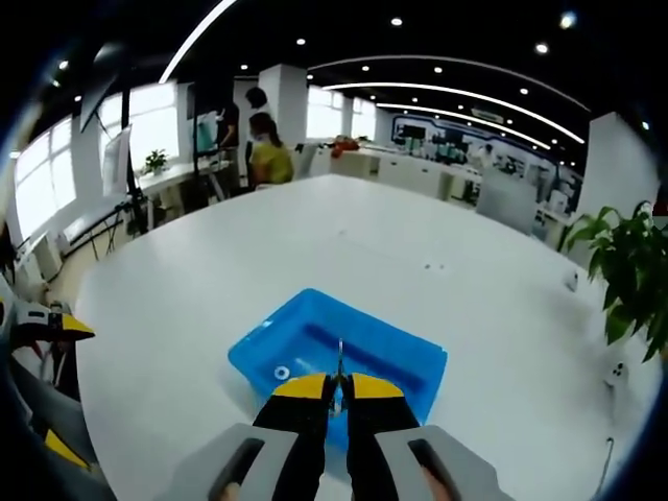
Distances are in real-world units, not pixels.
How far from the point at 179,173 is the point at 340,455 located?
2.255 metres

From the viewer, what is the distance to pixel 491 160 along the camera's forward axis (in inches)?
143.97

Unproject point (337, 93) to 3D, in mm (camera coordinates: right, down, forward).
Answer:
(18, -4566, 4516)

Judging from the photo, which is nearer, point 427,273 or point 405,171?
point 427,273

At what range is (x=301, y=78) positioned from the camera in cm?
297.6

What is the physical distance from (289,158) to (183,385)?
183.3cm

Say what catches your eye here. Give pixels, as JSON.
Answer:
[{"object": "tweezers", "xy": [339, 360]}]

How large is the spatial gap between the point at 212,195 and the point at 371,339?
2.581m

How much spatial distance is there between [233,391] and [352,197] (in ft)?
2.230

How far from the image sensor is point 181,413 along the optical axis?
0.470 ft

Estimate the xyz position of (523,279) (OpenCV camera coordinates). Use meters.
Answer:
(0.437, 0.030, 0.380)

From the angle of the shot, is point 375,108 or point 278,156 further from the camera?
point 375,108

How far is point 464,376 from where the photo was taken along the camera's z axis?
0.205 m

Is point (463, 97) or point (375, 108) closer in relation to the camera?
point (463, 97)

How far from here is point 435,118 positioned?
4.687 metres

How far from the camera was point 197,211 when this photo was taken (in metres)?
0.603

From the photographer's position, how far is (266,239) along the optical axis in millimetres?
450

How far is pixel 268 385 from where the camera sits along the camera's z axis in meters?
0.149
